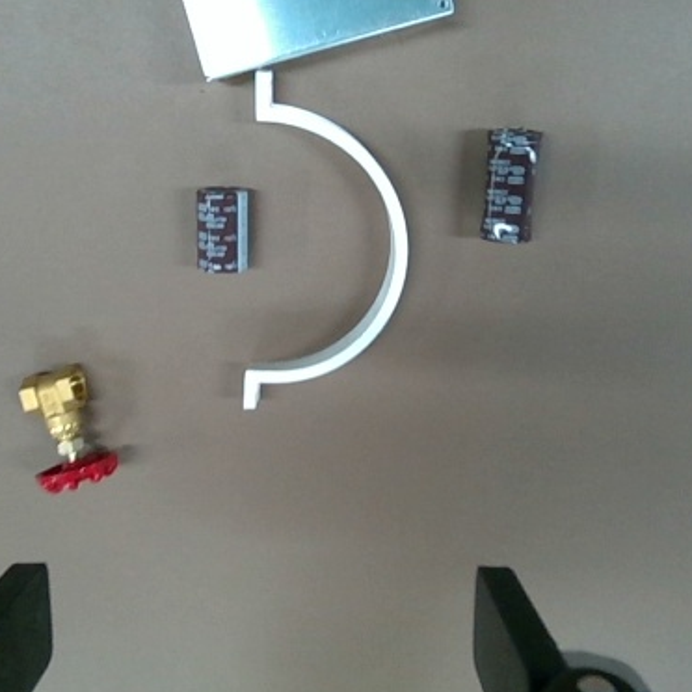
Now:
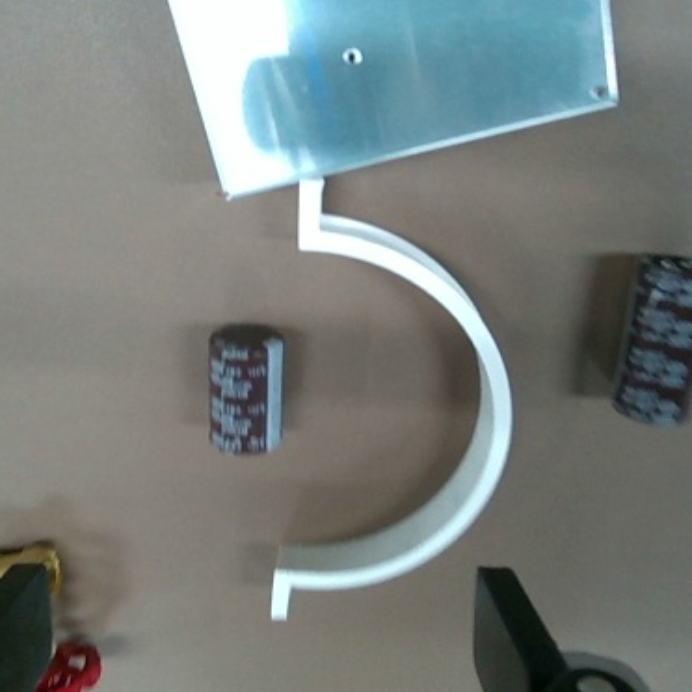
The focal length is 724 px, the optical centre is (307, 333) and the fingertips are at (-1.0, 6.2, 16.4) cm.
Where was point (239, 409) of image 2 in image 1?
[218, 237]
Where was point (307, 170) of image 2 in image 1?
[261, 62]
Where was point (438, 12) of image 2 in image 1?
out of view
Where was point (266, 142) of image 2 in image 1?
[232, 42]
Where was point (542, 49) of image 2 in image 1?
out of view
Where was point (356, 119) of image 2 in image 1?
[290, 26]
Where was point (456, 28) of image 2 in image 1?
out of view
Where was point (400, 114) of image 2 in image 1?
[318, 21]
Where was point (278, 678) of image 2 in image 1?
[250, 478]
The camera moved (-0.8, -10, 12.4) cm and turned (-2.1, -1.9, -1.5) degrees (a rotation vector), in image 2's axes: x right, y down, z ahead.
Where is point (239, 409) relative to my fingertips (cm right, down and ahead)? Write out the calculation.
Match in image 1: (218, 237)
Lens distortion: small
Corrected for the turn = (218, 237) rotated by (2.1, 1.9, 1.5) degrees = (245, 208)
Parallax in y = 208 - 409 = -201 px
Pixels from centre = 208 - 333 = -125 px
Depth = (focal length * move down - pixels from centre * move ahead) / parallax = (724 * (-10) - (-125) * 12.4) / (-201) = (-7240 - (-1550)) / (-201) = -5690 / (-201) = 28.3 cm
Right of the camera = (x - centre x) * depth / focal length = (239 - 307) * 28.3 / 724 = -2.7 cm
Down from the camera = (y - centre y) * depth / focal length = (409 - 333) * 28.3 / 724 = 3.0 cm
Offset = (right, down, depth) - fingertips = (-2.7, 3.0, 28.3) - (-1.0, 6.2, 16.4) = (-1.7, -3.2, 11.9) cm
Would the fingertips close on that exact spot? no
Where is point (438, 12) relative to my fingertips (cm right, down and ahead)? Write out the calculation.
Match in image 1: out of view, so can't triangulate
Depth ≈ 21.8 cm
Right of the camera = (x - centre x) * depth / focal length = (438 - 307) * 21.8 / 724 = 3.9 cm
Down from the camera = (y - centre y) * depth / focal length = (12 - 333) * 21.8 / 724 = -9.7 cm
Offset = (right, down, depth) - fingertips = (3.9, -9.7, 21.8) - (-1.0, 6.2, 16.4) = (4.9, -15.9, 5.4) cm
Would the fingertips close on that exact spot? no
